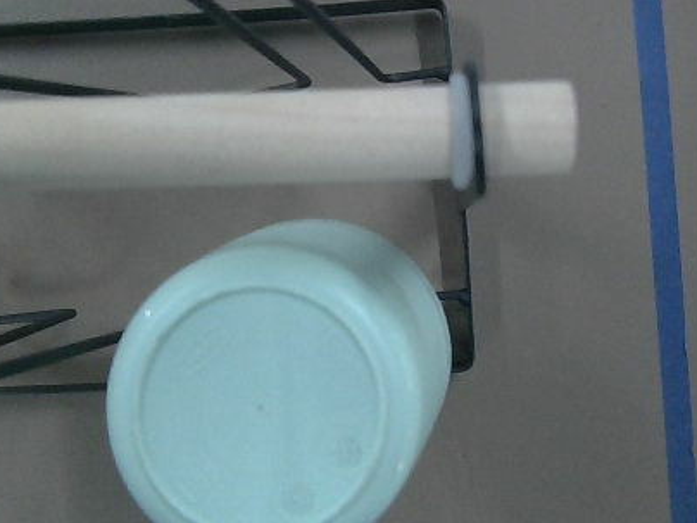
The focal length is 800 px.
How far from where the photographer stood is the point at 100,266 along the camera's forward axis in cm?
30.8

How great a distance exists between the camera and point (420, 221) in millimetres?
296

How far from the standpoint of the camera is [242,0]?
0.298 metres

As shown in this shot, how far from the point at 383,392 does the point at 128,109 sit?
2.53 inches

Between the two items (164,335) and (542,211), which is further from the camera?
(542,211)

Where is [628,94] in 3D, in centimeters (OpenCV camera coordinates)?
(10.2, -6.1, 28.7)

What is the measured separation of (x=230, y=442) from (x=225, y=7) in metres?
0.200

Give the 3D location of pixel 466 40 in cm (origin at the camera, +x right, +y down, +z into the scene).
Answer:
(4.4, -8.1, 29.2)

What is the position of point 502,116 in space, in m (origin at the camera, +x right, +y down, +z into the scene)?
(0.023, -0.021, 0.116)

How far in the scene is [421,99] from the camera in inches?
4.68

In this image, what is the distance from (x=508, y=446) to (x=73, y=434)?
0.543 ft

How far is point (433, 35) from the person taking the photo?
293 mm

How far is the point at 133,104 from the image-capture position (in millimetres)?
124

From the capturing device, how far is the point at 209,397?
0.479 feet

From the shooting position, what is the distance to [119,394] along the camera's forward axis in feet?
0.483

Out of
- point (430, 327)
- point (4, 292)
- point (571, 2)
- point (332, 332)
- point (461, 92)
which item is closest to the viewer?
point (461, 92)

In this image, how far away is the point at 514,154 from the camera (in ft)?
0.384

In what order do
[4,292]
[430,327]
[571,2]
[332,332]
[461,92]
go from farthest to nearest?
[4,292] → [571,2] → [430,327] → [332,332] → [461,92]

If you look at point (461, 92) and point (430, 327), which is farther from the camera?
point (430, 327)

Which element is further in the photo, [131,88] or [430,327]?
[131,88]

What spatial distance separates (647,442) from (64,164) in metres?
0.243

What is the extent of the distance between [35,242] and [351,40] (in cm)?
14.2
